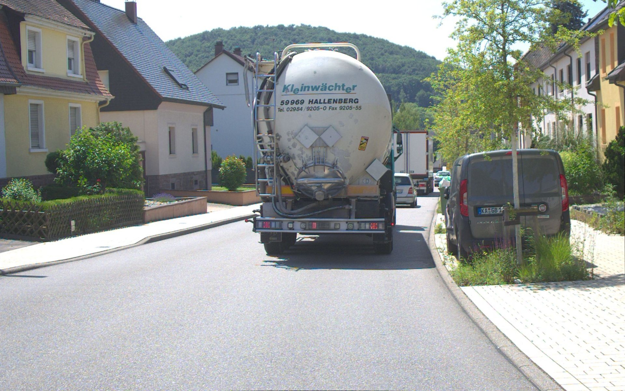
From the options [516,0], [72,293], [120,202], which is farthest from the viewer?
[120,202]

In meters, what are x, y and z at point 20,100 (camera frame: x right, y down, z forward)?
(-9.02, -2.83, 34.74)

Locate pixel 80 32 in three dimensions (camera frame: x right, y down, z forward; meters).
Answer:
(-8.16, -5.61, 39.61)

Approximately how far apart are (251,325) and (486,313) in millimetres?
2734

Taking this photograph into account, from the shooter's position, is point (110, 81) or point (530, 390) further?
point (110, 81)

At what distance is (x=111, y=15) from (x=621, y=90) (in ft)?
80.2

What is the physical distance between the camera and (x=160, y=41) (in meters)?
59.3

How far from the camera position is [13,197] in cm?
2876

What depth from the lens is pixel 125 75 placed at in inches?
1996

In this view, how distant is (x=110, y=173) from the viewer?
32.8 metres

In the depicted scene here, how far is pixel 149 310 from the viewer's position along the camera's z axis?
12.9m

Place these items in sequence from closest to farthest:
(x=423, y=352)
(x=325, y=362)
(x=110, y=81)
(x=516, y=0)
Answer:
1. (x=325, y=362)
2. (x=423, y=352)
3. (x=516, y=0)
4. (x=110, y=81)

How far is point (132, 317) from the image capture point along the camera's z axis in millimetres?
12337

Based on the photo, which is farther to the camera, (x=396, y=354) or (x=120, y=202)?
(x=120, y=202)

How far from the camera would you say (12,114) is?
3420cm

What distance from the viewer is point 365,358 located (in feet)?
31.4

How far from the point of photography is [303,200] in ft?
64.5

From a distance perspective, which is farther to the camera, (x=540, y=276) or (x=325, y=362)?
(x=540, y=276)

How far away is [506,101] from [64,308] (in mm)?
6604

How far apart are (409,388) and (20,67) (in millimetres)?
28445

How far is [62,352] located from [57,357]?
336mm

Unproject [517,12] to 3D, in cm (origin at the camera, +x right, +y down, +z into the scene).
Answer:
(295, -253, 1591)

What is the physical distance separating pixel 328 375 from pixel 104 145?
101 feet
